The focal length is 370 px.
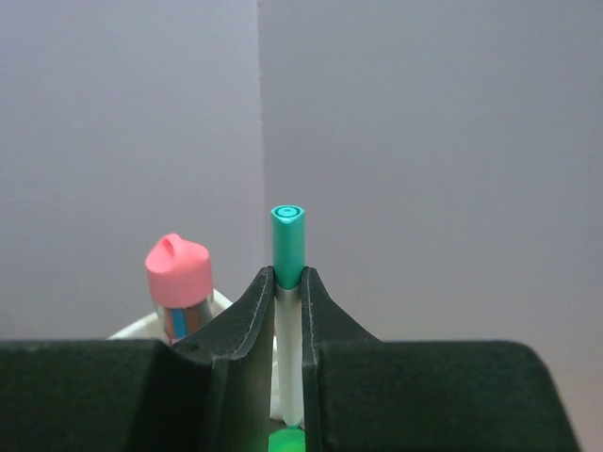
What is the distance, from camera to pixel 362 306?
54.6 centimetres

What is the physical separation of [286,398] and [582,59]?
13.08 inches

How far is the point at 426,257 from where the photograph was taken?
1.444 feet

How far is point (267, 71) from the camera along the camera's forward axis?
54.8cm

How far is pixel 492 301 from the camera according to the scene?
393mm

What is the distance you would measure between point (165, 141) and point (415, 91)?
1.058 ft

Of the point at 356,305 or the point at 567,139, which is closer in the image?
the point at 567,139

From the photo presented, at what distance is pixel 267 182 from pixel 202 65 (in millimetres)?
210

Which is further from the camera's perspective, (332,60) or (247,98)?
(247,98)

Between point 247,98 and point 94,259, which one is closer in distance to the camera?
point 94,259

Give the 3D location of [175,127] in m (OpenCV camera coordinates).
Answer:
(-0.173, -0.136, 0.497)

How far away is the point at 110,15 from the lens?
403 millimetres

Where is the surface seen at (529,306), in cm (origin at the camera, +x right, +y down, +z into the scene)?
(22.5, 7.8, 36.6)

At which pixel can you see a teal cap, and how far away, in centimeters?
(287, 243), 12.9 centimeters

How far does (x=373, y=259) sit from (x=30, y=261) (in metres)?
0.423

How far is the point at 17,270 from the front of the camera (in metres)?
0.426

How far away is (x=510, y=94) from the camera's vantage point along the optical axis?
330 mm

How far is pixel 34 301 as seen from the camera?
45.0cm
